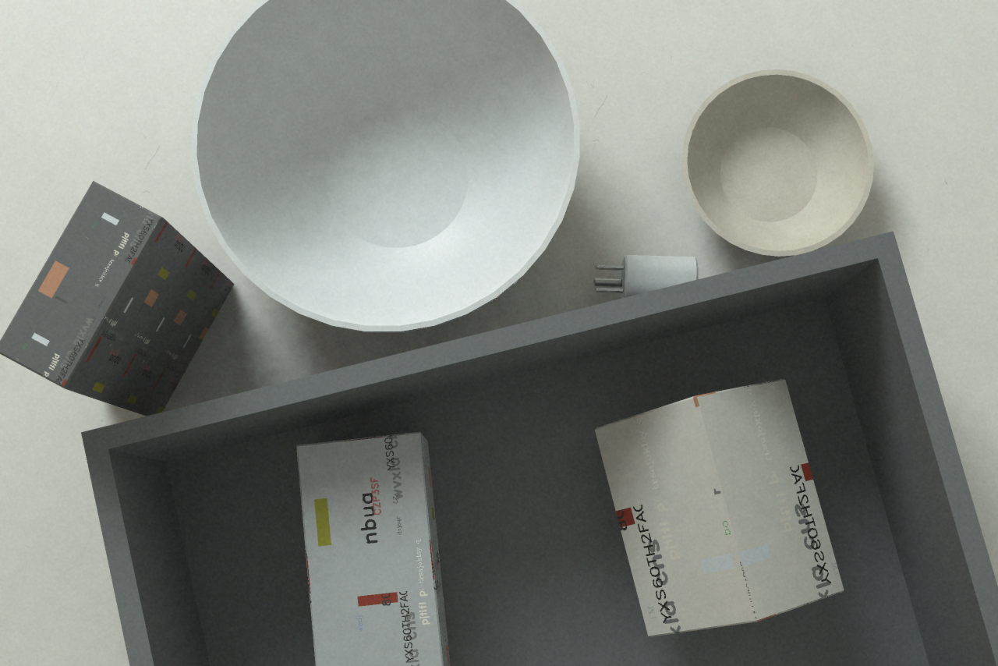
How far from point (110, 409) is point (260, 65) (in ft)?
0.685

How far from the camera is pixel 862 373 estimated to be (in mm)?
769

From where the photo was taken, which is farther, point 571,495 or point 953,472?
point 571,495

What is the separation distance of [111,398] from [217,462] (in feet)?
0.352

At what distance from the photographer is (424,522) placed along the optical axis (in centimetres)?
71.9

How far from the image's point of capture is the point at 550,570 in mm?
789

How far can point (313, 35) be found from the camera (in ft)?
2.603

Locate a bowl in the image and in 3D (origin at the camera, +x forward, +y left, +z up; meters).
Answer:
(777,162), at (0.819, -0.158, 0.097)

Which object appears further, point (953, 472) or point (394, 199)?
point (394, 199)

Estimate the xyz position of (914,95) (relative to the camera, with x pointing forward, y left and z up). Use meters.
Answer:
(0.828, -0.239, 0.136)

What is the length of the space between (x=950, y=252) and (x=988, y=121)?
0.080 m

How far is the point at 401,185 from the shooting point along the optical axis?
2.685 ft

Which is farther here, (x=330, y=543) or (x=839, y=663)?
(x=839, y=663)

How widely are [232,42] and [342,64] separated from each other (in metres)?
0.080

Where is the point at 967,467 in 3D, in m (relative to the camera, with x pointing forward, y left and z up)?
(0.799, -0.259, -0.074)

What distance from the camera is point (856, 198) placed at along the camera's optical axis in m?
0.793

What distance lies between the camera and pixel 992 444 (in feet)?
2.626

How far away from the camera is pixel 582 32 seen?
83.5 cm
